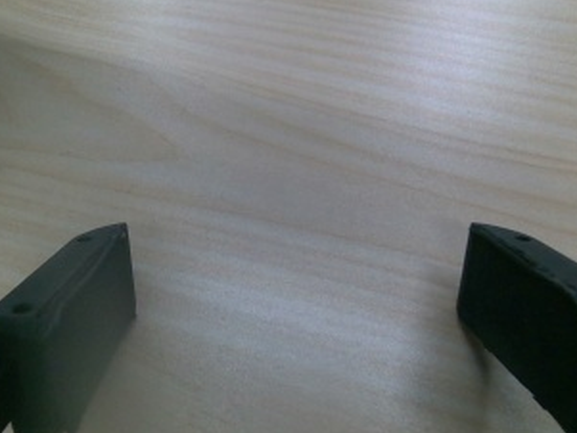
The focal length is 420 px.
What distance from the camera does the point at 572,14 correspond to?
0.19 m

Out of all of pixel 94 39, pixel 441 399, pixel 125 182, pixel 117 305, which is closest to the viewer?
pixel 117 305

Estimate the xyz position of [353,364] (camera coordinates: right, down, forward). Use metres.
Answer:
(0.017, 0.039, 0.110)

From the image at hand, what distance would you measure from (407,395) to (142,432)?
6.7cm

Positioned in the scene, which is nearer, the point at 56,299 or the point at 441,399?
the point at 56,299

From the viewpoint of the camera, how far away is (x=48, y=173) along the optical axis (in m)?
0.13

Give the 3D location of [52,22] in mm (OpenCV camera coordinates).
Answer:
(-98, -81, 167)

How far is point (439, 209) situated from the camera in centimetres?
13.5

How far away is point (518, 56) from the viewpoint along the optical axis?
171 millimetres

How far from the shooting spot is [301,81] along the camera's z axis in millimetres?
158

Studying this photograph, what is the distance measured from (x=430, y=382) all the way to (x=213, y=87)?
0.12 metres

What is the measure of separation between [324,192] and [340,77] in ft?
0.17

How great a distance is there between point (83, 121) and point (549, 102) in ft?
0.55

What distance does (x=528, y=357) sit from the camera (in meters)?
0.08

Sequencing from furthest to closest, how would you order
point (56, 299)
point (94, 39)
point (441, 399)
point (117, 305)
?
point (94, 39)
point (441, 399)
point (117, 305)
point (56, 299)

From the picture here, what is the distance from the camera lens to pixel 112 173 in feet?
0.44

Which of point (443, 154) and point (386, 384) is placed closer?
point (386, 384)

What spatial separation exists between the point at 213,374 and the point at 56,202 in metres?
0.07

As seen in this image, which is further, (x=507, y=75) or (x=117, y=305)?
(x=507, y=75)

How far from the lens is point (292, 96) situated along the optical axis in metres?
0.15

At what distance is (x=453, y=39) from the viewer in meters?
0.17

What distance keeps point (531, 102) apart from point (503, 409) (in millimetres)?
111

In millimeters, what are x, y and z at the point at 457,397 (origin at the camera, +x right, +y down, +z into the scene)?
(43, 46, 108)
